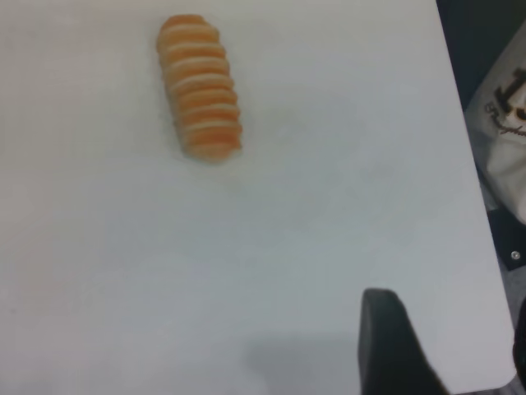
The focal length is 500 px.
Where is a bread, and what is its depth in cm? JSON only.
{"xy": [202, 85], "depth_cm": 45.5}
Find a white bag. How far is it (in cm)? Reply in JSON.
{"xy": [506, 132], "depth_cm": 61.5}
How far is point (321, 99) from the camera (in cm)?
51.0
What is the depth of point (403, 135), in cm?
51.0
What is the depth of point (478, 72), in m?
0.686
